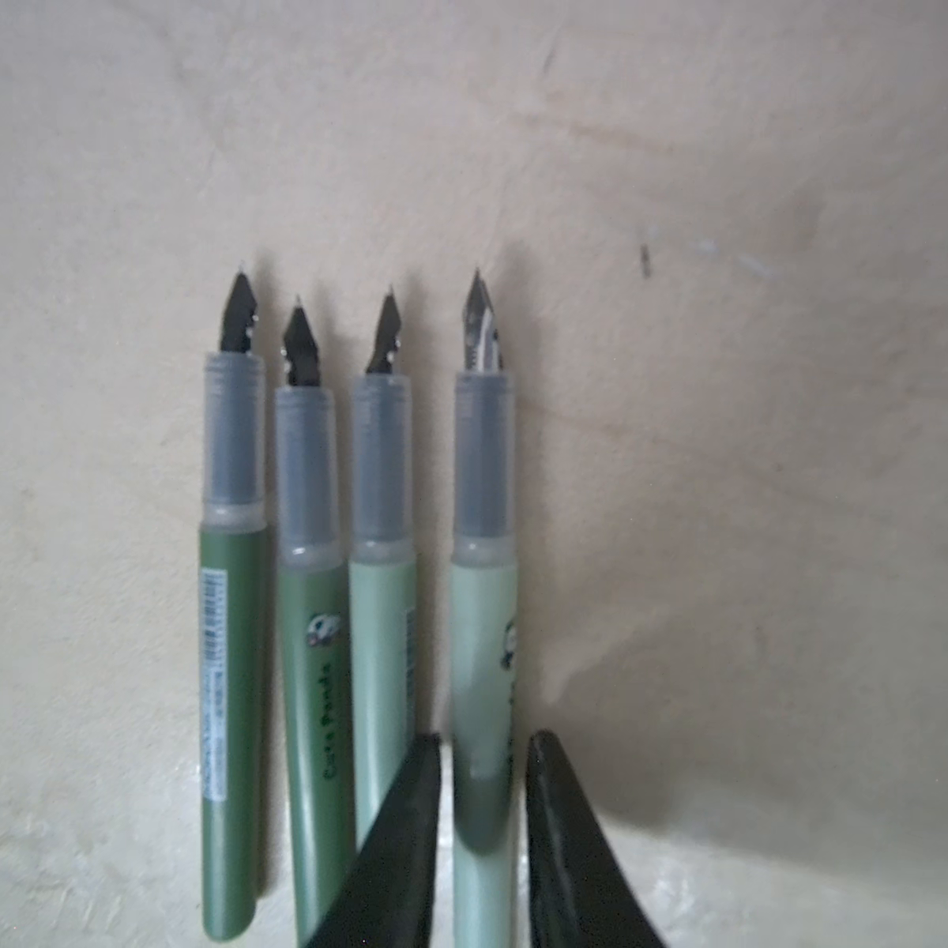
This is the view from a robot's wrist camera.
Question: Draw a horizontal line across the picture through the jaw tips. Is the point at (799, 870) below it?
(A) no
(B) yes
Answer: B

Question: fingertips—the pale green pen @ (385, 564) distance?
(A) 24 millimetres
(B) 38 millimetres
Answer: B

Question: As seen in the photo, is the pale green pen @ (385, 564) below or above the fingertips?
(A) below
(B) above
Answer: B

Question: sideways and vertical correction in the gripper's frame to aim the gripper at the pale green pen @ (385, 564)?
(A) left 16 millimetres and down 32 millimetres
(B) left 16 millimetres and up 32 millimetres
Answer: B

